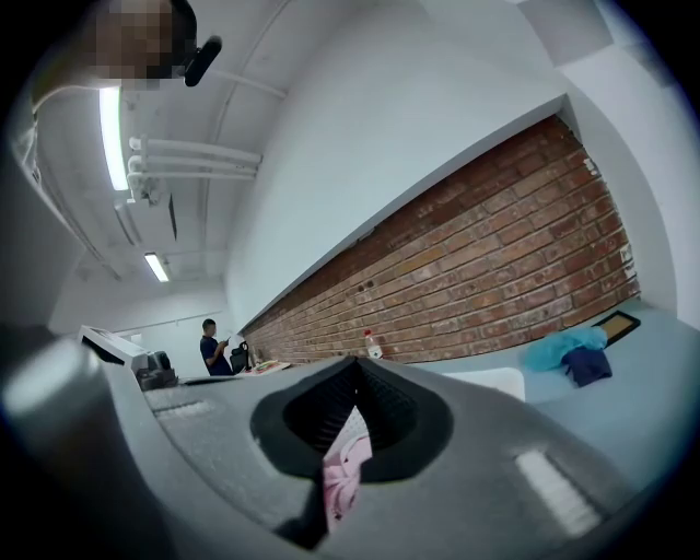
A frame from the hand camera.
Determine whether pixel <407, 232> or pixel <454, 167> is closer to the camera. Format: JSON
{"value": "pixel <454, 167>"}
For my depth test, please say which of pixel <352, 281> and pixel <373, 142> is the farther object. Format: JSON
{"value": "pixel <352, 281>"}
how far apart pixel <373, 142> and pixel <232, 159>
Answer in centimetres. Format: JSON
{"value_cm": 158.2}
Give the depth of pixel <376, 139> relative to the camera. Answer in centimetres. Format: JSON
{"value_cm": 55.2}
